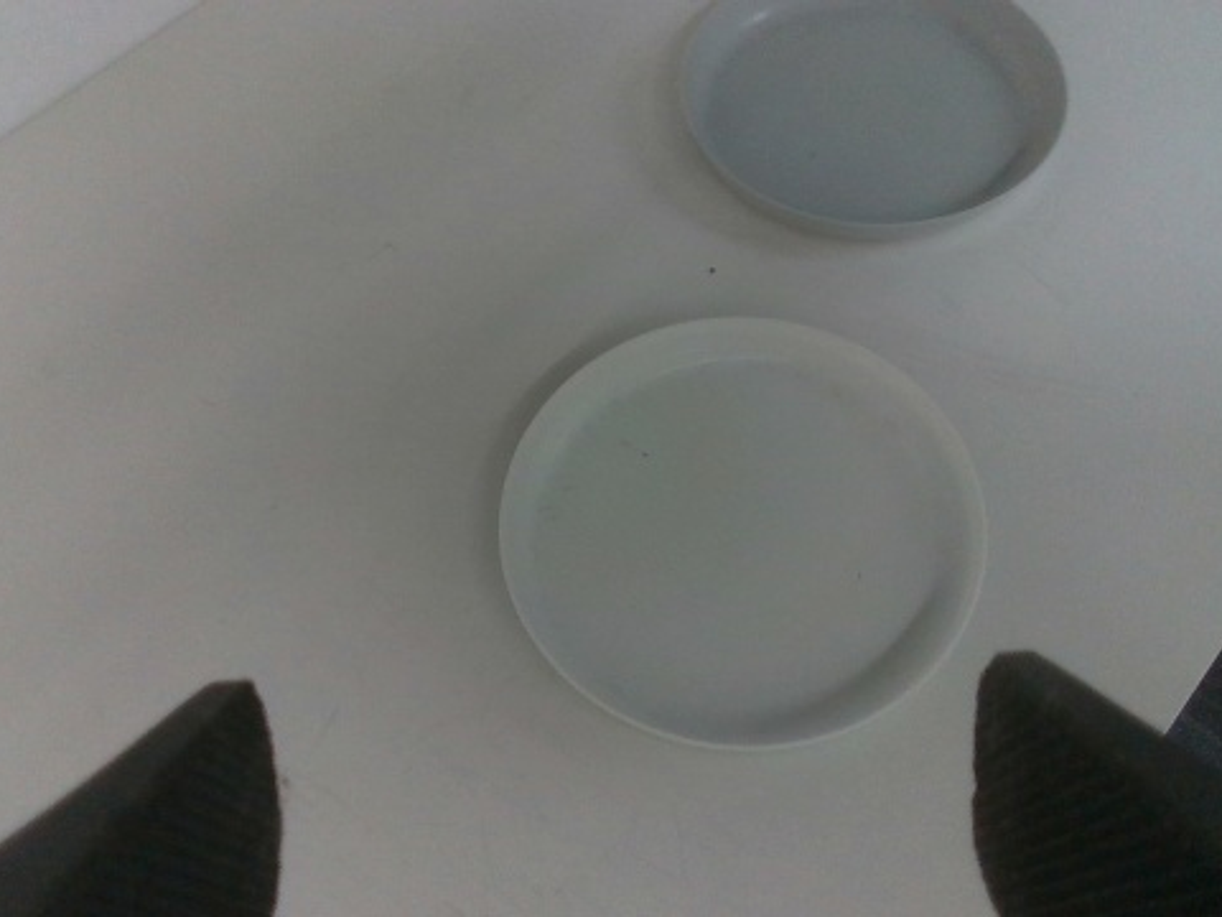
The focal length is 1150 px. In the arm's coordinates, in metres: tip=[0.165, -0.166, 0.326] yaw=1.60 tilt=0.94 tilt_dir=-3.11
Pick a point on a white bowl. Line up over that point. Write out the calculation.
White bowl: at (747, 526)
Where the gripper would land: below the image
Error right in the image ≈ 0.054 m
Error up in the image ≈ 0.197 m
Image right, in the arm's axes = (cos(yaw), sin(yaw)) = (cos(1.60), sin(1.60)) = (-0.029, 1.000)
Image up, in the arm's axes = (-sin(yaw), cos(yaw)) = (-1.000, -0.029)
Move = error right × image right + error up × image up = 0.054 × (-0.029, 1.000) + 0.197 × (-1.000, -0.029) = (-0.199, 0.048) m
Target = tip + move = (0.165, -0.166) + (-0.199, 0.048) = (-0.034, -0.118) m
Length of the move = √((-0.199)² + 0.048²) = 0.205 m
Lined up already (within 0.02 m)? 0.205 ≥ 0.02, so no
